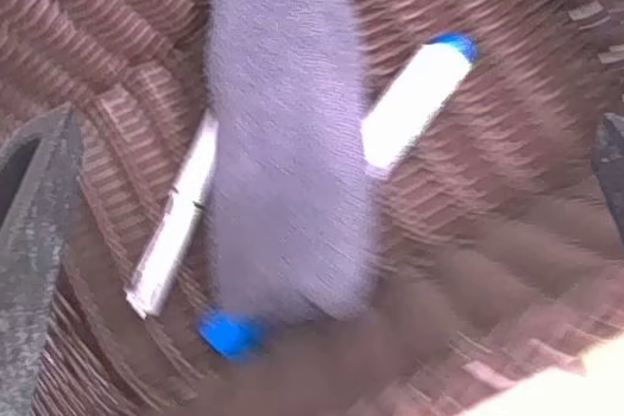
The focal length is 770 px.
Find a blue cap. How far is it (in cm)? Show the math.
Location: (233, 335)
Edges: (198, 327), (258, 344)
Apparent span = sqrt((258 - 198)**2 + (344 - 327)**2) = 62 px
Physical span ~ 2.4 cm
Depth = focal length * physical span / apparent span = 770 * 2.4 / 62 = 29.8 cm
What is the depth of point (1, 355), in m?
0.084
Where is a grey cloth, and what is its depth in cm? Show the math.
Location: (291, 210)
Edges: (217, 146), (362, 145)
Apparent span = sqrt((362 - 217)**2 + (146 - 145)**2) = 145 px
Physical span ~ 5.6 cm
Depth = focal length * physical span / apparent span = 770 * 5.6 / 145 = 29.7 cm
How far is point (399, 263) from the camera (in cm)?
29.6
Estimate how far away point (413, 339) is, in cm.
23.6
